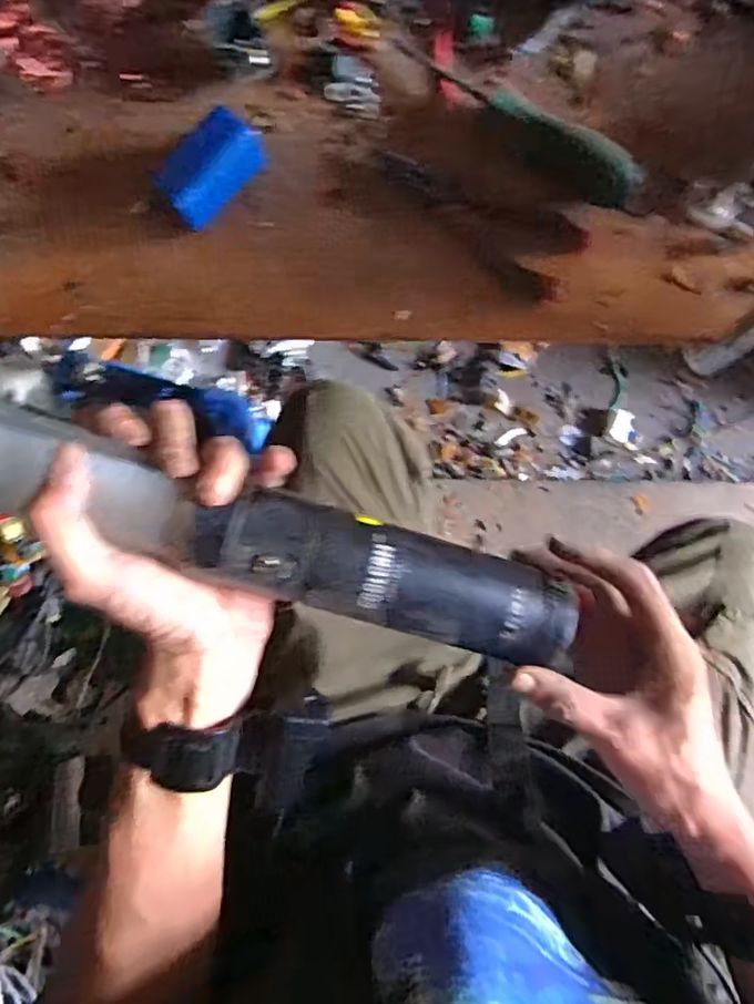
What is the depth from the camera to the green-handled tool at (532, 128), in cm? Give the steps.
Opposite edges: (395, 46), (640, 169)
Real span parallel to the image plane ≈ 17.5 cm
Apparent span = √((640 − 395)² + (169 − 46)²) = 274 px
Focal length ≈ 640 px
Depth = focal length × real span ÷ apparent span = 640 × 17.5 ÷ 274 = 40.9 cm
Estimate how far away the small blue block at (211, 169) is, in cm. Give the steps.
Opposite edges: (249, 124), (169, 209)
Real span parallel to the image plane ≈ 7.5 cm
Apparent span = √((249 − 169)² + (209 − 124)²) = 117 px
Depth = focal length × real span ÷ apparent span = 640 × 7.5 ÷ 117 = 41.0 cm
